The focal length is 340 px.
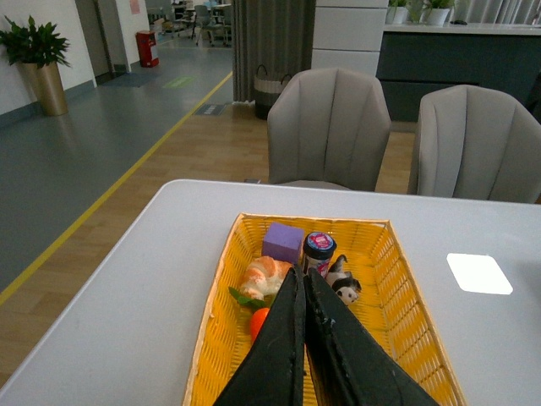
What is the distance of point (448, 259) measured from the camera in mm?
625

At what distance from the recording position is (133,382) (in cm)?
42.0

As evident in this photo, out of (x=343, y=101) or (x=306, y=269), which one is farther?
(x=343, y=101)

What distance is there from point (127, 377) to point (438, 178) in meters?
1.043

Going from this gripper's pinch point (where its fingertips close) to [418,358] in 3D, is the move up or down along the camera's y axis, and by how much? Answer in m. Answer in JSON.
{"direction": "down", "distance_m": 0.163}

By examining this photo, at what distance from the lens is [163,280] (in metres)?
0.576

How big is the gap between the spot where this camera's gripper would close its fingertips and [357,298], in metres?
0.423

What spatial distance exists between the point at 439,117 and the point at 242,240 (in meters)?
0.819

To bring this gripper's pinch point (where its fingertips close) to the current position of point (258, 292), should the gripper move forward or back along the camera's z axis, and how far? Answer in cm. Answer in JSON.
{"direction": "forward", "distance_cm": 38.6}

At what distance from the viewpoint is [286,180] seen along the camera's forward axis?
54.57 inches

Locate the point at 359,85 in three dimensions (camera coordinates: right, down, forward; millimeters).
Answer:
(304, -413, 1140)

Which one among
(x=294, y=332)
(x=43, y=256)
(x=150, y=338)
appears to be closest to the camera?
(x=294, y=332)

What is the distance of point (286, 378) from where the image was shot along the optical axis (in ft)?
0.196

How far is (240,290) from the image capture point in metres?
0.499

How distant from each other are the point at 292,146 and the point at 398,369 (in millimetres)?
1267

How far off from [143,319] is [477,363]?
471 millimetres

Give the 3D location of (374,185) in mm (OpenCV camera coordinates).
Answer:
(390, -82, 1253)

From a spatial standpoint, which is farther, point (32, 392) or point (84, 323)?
point (84, 323)

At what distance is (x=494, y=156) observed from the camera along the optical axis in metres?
1.076

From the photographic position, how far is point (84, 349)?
18.21 inches

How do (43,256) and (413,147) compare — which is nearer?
(413,147)

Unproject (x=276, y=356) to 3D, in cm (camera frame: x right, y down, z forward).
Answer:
(0.1, 2.9, 6.5)

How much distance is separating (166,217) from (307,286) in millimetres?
695

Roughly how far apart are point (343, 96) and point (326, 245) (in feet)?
2.698

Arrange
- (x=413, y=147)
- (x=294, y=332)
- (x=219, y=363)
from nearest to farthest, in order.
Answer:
(x=294, y=332)
(x=219, y=363)
(x=413, y=147)

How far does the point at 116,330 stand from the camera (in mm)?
489

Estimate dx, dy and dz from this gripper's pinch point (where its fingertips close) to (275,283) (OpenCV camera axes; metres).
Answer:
(0.000, 0.092, 0.404)
